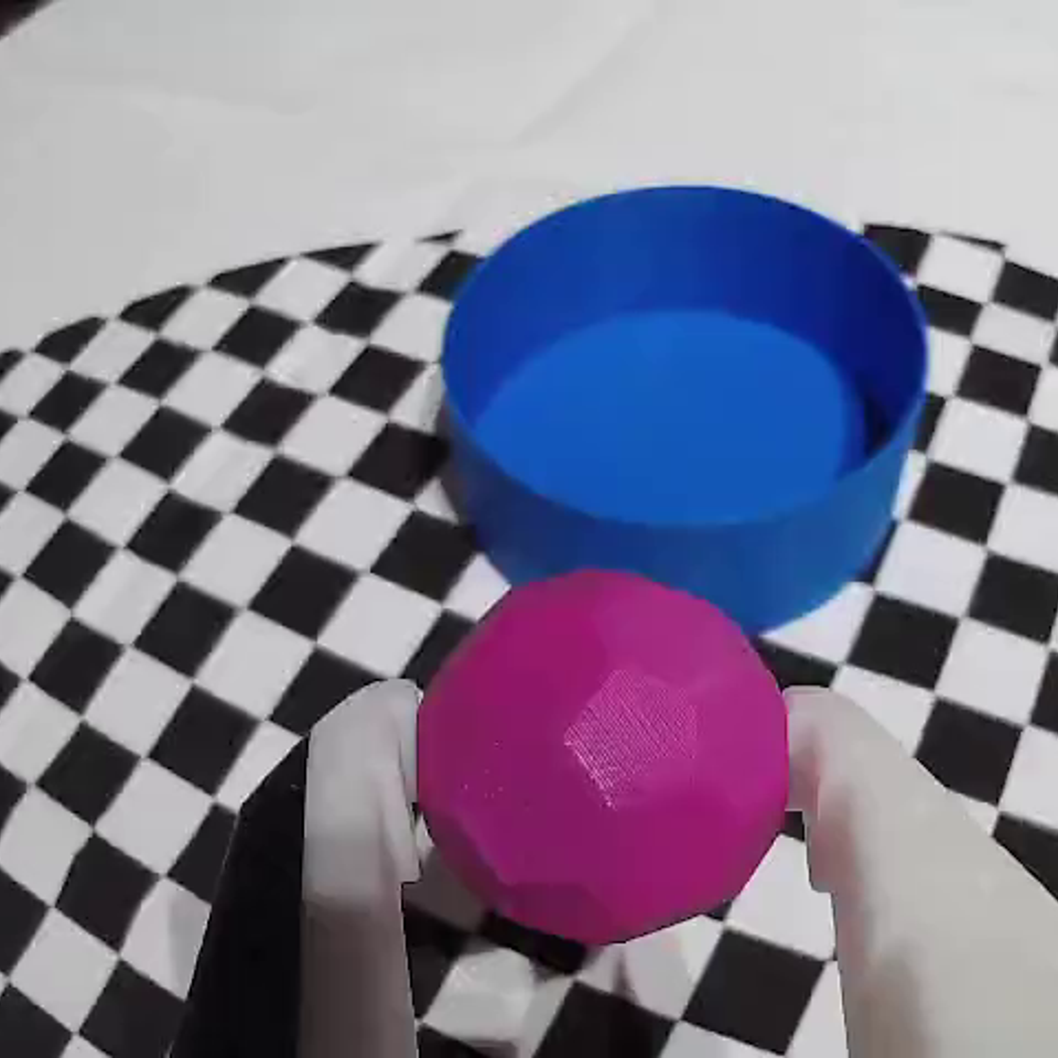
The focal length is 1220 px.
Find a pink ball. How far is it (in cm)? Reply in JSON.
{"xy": [605, 737], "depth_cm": 11.0}
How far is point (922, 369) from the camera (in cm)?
23.6
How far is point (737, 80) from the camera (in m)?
0.376
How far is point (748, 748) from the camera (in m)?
0.116
